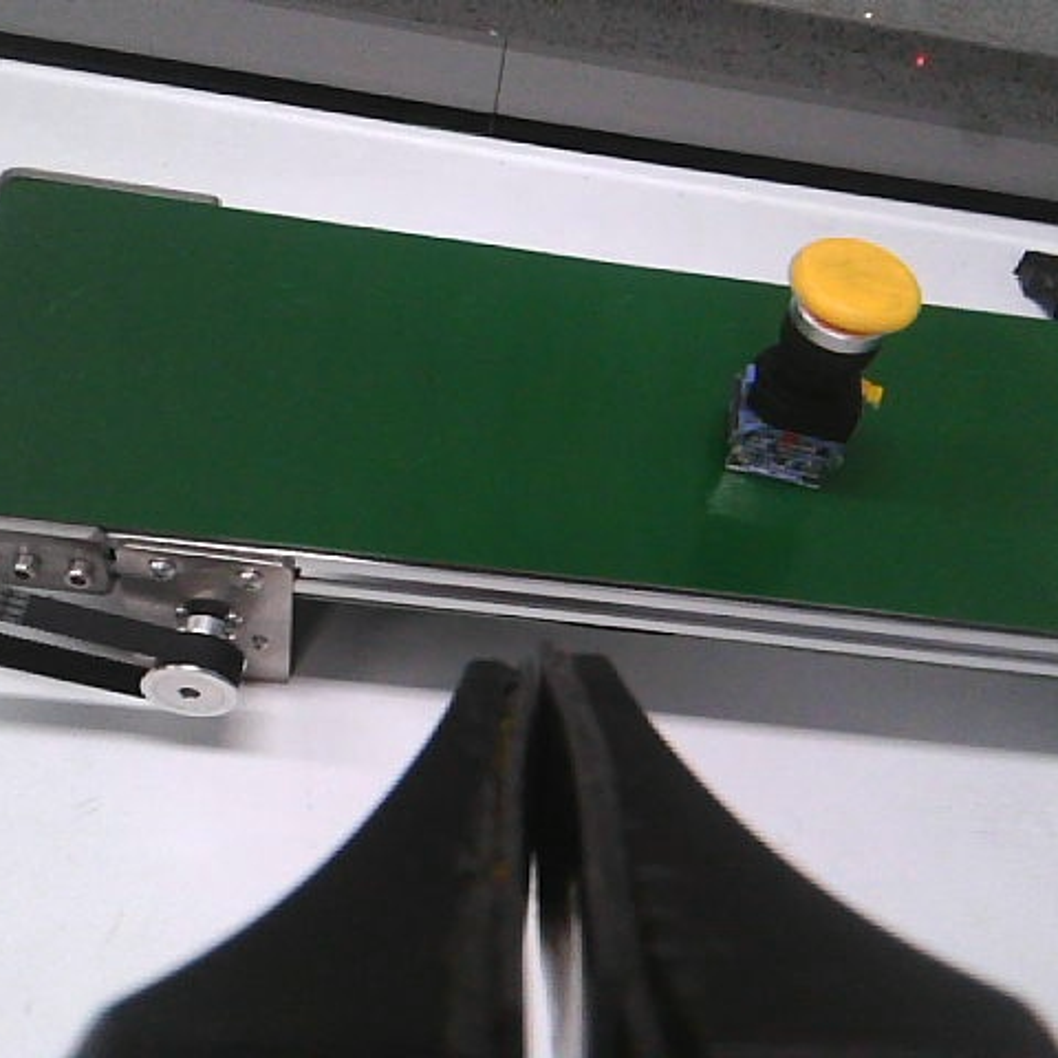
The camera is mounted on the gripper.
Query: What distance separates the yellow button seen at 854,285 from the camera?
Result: I'd say 30.2 cm.
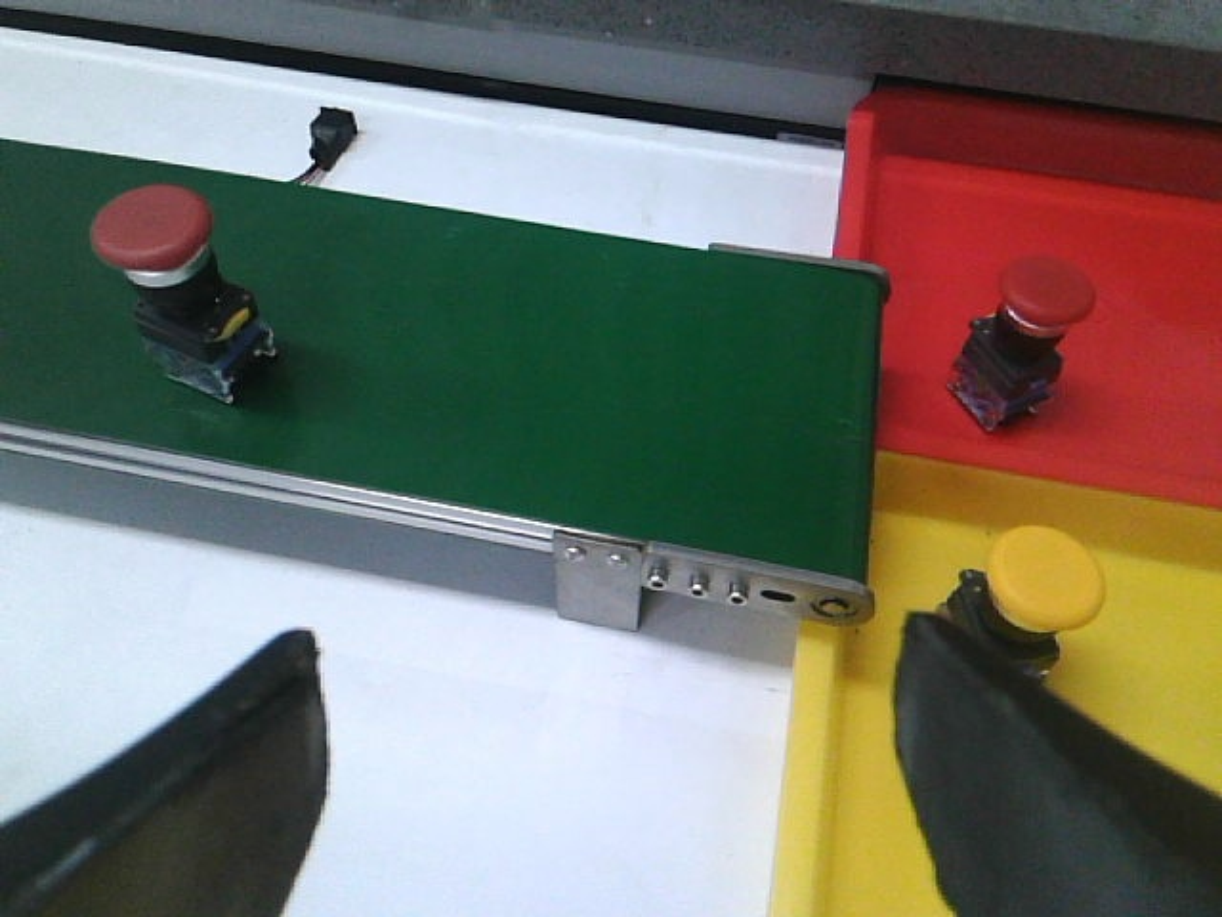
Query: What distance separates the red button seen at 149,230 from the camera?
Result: I'd say 31.0 cm.
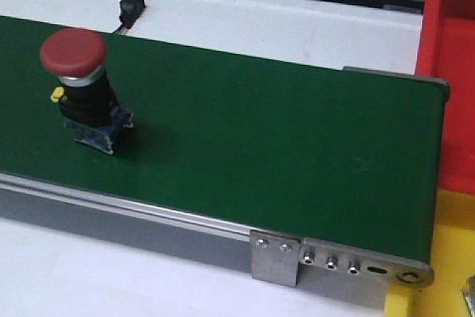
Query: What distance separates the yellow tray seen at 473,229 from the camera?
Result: I'd say 37.0 cm.
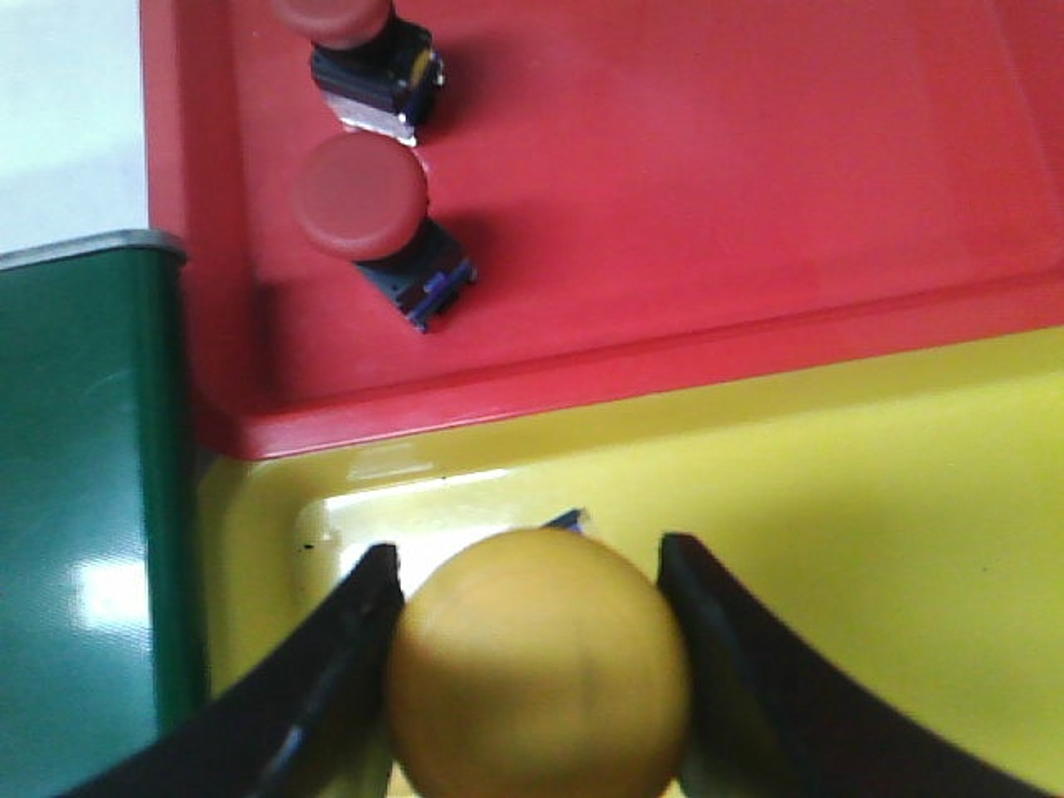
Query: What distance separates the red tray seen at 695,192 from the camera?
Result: I'd say 29.7 cm.
